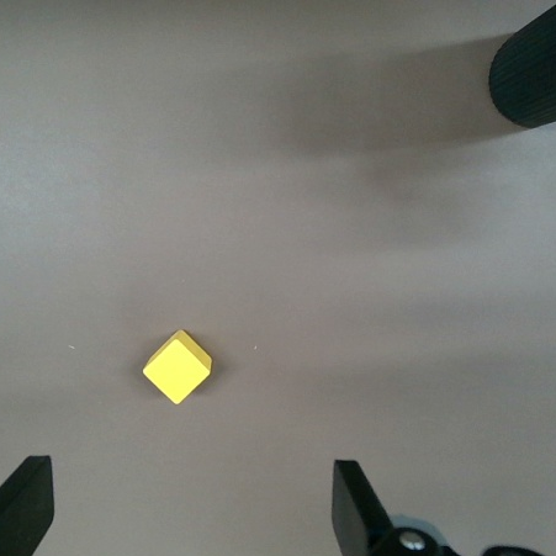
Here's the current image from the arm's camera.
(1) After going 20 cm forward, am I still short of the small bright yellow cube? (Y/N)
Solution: Y.
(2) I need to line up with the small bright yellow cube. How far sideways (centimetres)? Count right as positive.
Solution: -3.3
